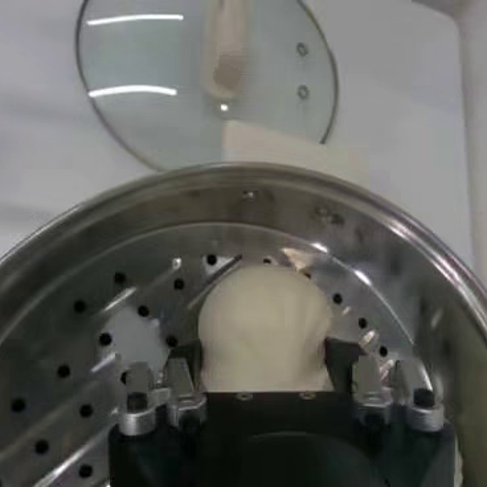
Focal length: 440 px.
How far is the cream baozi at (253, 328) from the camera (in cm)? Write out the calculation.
Real size ≈ 7.0 cm
Opposite edges: (199, 328), (330, 328)
Size in the image = 330 - 199 = 131 px
Depth = focal length * real size / size in the image = 440 * 7.0 / 131 = 23.5 cm
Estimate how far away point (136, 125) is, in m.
0.425
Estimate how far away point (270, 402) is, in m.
0.160
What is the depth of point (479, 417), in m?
0.242
